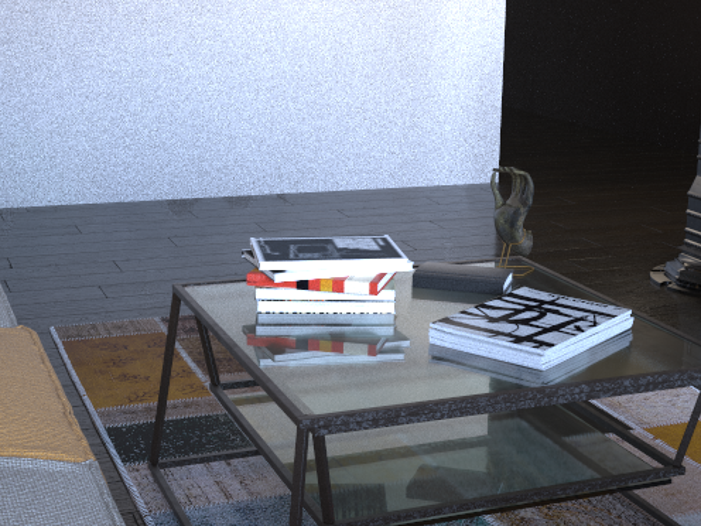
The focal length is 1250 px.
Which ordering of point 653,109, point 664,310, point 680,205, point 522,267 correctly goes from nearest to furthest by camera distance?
point 522,267 → point 664,310 → point 680,205 → point 653,109

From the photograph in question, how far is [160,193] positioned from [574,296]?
320cm

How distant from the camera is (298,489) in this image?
1.74 m

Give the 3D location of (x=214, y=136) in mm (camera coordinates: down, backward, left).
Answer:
(-538, -5337, 577)

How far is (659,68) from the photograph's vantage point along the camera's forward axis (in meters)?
7.13

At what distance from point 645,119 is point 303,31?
108 inches

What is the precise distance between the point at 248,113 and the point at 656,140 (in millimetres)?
2889

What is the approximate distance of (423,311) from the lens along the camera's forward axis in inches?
89.0

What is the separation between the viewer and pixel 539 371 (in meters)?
1.95

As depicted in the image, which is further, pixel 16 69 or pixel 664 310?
pixel 16 69

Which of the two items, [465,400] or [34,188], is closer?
[465,400]

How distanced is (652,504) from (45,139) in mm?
3370

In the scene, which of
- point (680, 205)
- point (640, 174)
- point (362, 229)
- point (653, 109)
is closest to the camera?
point (362, 229)

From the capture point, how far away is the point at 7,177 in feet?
16.6

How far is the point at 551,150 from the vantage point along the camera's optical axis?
688cm

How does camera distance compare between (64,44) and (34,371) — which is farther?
(64,44)

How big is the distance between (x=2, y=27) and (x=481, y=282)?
3.16 metres

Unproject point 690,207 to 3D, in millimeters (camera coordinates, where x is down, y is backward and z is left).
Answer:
(-185, -4098, -1126)

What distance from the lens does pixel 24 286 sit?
12.9ft

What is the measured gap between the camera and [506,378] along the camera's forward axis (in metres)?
1.91

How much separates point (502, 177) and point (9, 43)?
2365 millimetres

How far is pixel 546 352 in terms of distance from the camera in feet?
6.39

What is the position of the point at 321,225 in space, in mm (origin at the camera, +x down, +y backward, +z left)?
(-146, -4880, 111)
